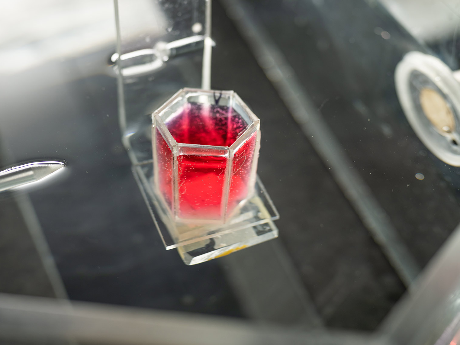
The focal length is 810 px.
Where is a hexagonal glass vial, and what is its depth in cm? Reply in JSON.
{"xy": [204, 155], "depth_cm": 16.9}
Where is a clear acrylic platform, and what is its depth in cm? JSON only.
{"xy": [210, 235], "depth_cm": 18.5}
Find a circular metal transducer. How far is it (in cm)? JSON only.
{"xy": [443, 112], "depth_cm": 21.0}
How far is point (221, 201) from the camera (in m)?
0.18
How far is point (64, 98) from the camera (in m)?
0.21
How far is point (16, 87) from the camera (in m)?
0.22
